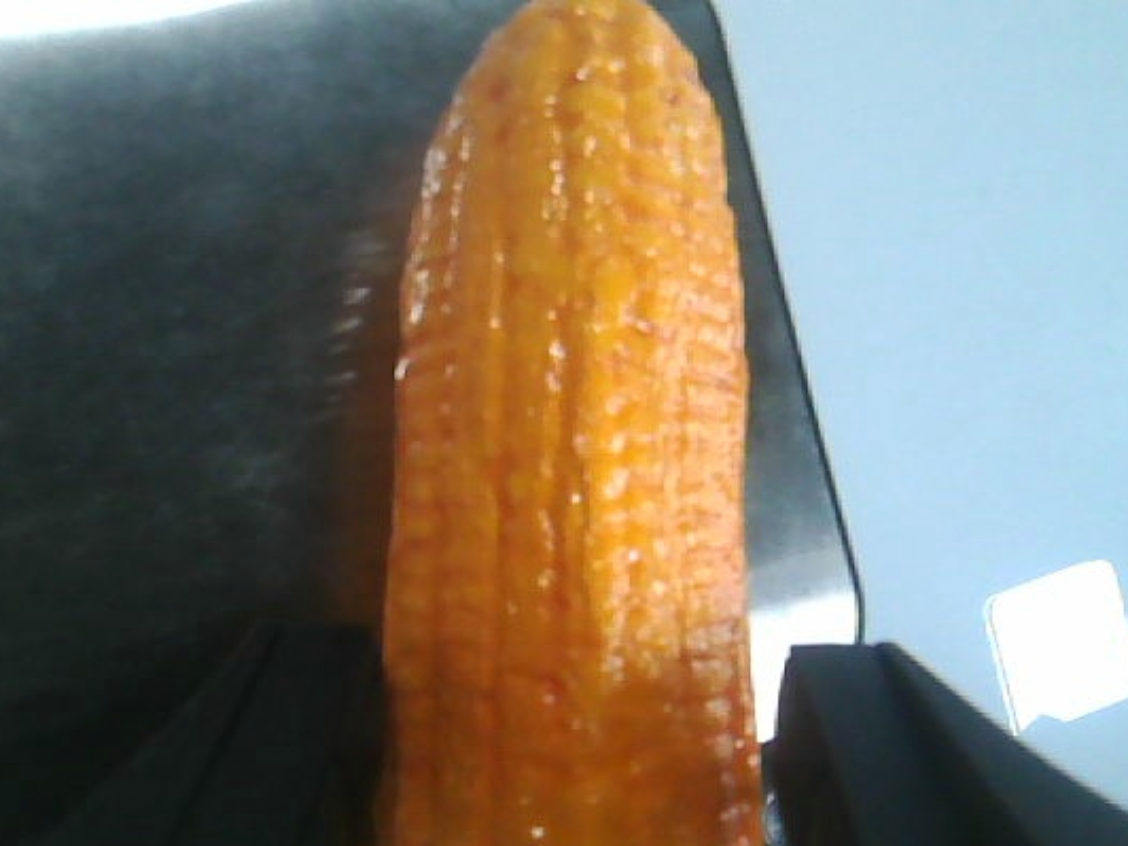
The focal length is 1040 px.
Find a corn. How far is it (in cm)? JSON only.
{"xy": [569, 804], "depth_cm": 10.2}
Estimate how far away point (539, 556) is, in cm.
10.6
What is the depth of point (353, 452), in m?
0.149
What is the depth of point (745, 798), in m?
0.112
